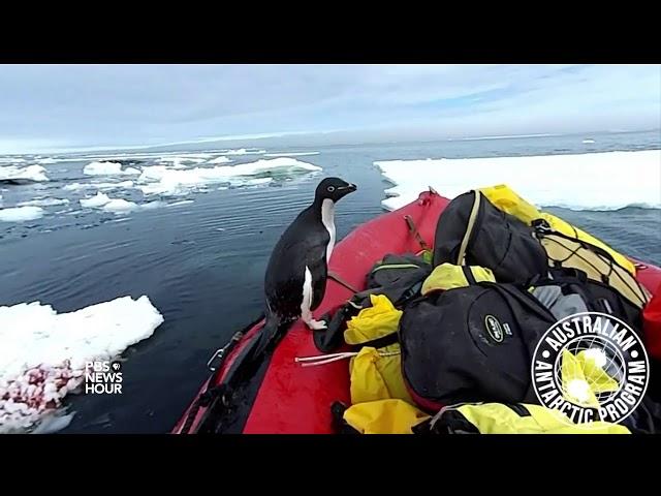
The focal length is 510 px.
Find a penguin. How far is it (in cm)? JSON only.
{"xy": [301, 265], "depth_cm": 176.2}
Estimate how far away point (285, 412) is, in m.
1.349
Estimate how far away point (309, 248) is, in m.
1.796
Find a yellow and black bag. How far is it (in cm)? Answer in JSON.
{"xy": [508, 420], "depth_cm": 100.1}
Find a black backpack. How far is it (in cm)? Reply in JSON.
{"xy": [492, 335], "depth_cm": 120.2}
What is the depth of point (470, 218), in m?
1.738
